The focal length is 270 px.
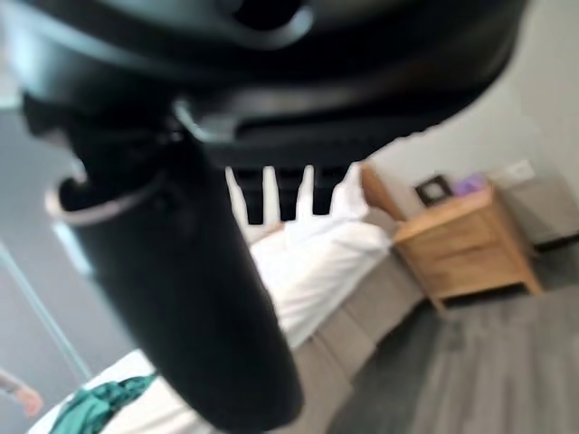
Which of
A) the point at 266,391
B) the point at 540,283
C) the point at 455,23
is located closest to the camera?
the point at 455,23

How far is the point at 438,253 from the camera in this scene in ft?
3.817

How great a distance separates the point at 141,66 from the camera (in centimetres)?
5.1

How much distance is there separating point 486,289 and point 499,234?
303mm

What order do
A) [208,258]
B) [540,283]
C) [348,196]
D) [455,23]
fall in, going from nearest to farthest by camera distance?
1. [455,23]
2. [208,258]
3. [540,283]
4. [348,196]

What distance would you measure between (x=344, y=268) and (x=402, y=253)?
1.270 feet

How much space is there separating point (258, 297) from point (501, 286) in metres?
1.435

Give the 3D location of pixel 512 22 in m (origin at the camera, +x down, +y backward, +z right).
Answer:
(-0.036, -0.047, 0.040)

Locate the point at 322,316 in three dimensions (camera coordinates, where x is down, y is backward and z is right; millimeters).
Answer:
(286, -865, 108)

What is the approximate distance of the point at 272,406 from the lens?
0.094m

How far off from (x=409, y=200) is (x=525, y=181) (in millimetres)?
486

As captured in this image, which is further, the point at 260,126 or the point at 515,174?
the point at 515,174

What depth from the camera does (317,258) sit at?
41.10 inches

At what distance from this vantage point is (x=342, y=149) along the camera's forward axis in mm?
69

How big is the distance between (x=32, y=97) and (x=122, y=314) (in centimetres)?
5.1

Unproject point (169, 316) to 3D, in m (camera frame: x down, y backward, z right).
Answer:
(0.022, -0.065, -0.029)

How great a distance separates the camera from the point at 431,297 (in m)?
1.213

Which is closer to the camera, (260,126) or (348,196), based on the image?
(260,126)

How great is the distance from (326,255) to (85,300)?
203.1 cm

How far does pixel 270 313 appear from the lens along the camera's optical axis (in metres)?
0.088

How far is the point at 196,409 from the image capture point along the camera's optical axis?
0.287ft

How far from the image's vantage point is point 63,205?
2.33 inches

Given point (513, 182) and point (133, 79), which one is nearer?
point (133, 79)
